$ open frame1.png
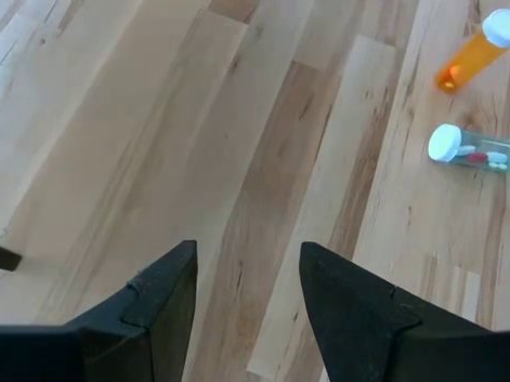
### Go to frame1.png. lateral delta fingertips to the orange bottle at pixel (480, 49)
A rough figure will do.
Right: 17 centimetres

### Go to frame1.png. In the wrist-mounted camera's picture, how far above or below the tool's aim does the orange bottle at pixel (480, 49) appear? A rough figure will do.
Up: 7 centimetres

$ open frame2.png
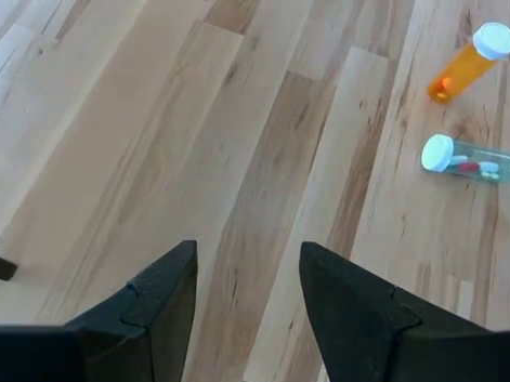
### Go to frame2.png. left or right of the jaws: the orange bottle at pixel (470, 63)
Right

